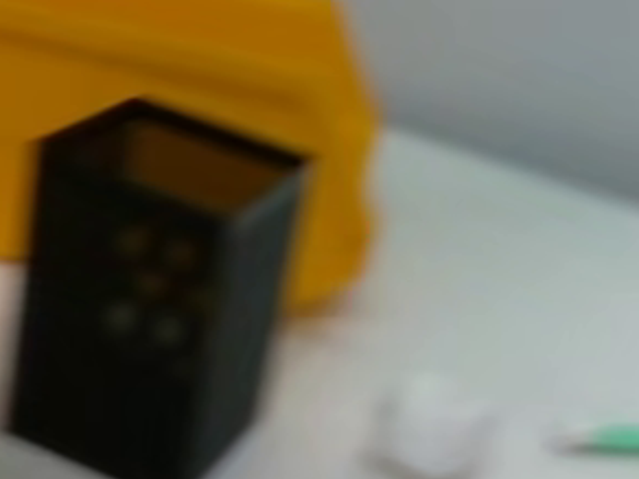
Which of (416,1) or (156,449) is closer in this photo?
(156,449)

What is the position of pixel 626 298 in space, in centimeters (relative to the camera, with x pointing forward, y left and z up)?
(68.5, -15.7, -3.0)

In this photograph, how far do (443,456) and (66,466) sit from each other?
13.3 centimetres

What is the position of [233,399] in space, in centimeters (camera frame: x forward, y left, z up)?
(46.5, 3.0, -5.5)

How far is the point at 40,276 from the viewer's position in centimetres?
43.5

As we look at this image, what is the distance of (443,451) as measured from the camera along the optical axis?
1.597 ft

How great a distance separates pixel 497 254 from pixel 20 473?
324 millimetres

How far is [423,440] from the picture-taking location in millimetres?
487

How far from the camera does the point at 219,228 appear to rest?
1.329 ft

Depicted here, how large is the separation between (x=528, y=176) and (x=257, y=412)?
0.377 m

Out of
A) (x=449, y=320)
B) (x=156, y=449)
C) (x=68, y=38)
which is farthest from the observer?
(x=449, y=320)

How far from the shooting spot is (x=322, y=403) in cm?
52.8

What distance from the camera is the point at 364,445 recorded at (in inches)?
20.04

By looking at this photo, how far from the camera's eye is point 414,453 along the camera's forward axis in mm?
487

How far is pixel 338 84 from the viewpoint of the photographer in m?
0.639

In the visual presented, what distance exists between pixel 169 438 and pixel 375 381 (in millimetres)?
136

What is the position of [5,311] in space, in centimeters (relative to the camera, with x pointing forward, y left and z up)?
(53.9, 12.6, -2.9)

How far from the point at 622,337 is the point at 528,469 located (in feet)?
0.469

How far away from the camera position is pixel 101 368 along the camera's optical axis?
17.25 inches

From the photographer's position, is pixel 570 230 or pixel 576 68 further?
pixel 576 68

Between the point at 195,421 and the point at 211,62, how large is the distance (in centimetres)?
15.0

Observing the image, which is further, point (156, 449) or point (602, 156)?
point (602, 156)

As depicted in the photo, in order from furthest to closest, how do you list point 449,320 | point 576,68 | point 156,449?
point 576,68 > point 449,320 > point 156,449
